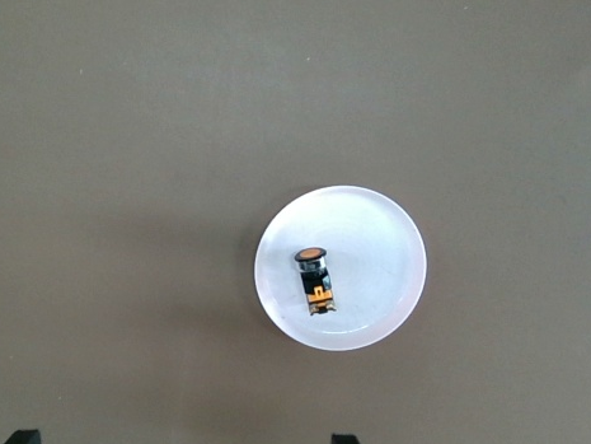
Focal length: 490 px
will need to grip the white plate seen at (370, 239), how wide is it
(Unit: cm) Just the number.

18

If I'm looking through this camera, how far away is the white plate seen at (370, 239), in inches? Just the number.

21

